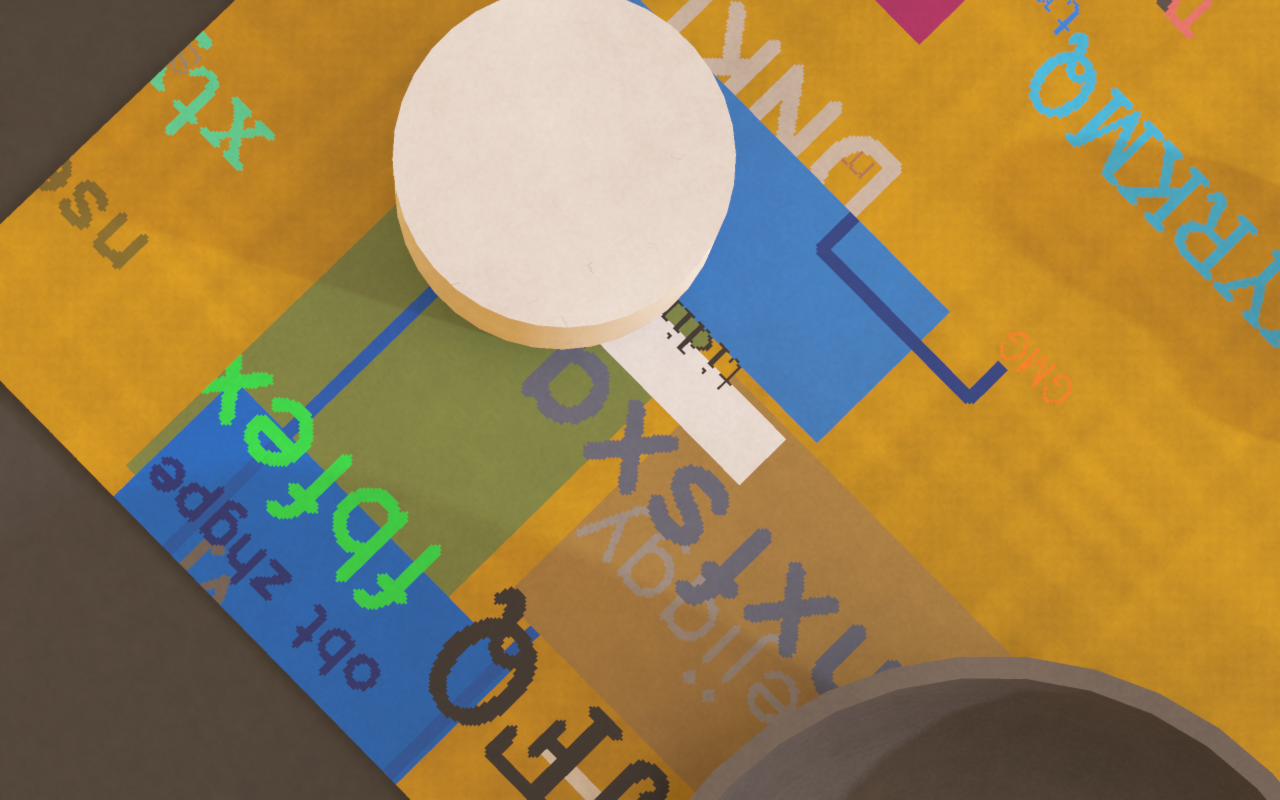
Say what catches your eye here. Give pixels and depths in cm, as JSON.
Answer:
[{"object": "cylinder", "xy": [562, 169], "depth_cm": 63.9}]

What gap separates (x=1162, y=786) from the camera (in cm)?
64.1

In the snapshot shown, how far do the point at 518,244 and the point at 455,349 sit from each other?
31 mm

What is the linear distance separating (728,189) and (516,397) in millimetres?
48

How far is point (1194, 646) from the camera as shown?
2.176 feet

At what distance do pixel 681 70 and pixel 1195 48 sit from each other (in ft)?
0.273

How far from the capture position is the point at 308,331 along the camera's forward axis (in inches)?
26.08

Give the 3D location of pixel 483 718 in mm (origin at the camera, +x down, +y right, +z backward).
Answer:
(46, -23, -658)

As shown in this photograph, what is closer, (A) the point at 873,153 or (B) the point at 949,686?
(B) the point at 949,686

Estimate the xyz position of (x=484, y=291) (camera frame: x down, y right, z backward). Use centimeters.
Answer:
(-1.5, -2.2, -63.7)

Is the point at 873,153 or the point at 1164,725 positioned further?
the point at 873,153

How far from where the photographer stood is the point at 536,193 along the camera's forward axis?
2.094 feet

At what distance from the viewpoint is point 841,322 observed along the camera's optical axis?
0.666 meters

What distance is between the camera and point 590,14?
0.641m

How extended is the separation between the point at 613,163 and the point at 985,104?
0.064 m

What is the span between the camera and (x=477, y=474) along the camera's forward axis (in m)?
0.661

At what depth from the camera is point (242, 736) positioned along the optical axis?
0.658 metres
